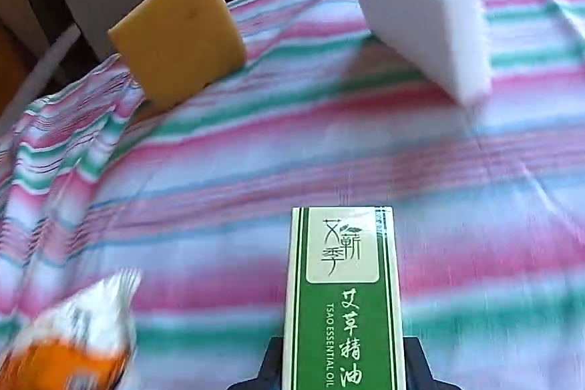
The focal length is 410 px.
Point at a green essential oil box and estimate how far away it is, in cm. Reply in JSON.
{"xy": [344, 307], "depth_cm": 10.6}
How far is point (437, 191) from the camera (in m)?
0.159
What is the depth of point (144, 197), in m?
0.211
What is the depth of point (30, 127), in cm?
34.2
